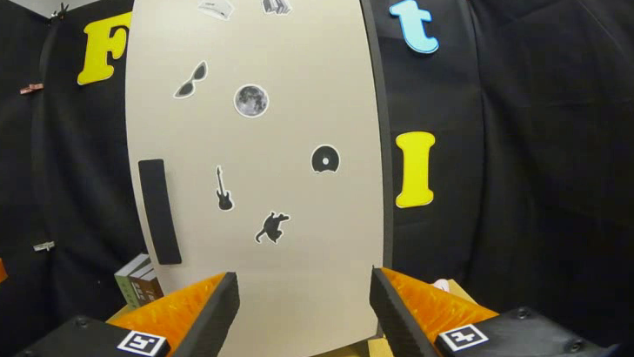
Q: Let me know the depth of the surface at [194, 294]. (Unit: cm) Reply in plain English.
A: That's 11.8 cm.
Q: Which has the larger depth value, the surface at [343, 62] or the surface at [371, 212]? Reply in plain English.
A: The surface at [371, 212] is more distant.
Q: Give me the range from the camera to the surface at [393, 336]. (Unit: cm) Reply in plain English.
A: The surface at [393, 336] sits about 10.4 cm away.
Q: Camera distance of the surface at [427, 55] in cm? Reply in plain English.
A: Maybe 90.8 cm.
